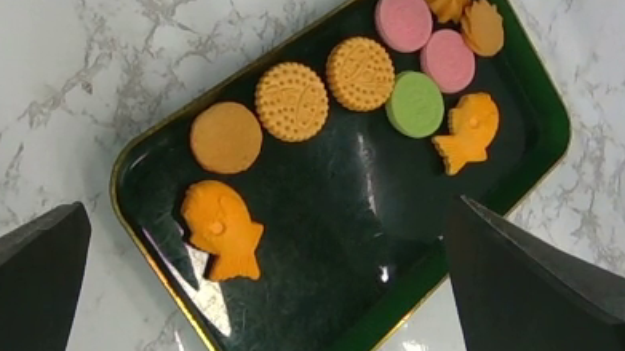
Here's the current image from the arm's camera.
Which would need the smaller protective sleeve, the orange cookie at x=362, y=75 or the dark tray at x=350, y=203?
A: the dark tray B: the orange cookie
B
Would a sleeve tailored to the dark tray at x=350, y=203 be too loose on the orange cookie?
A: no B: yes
B
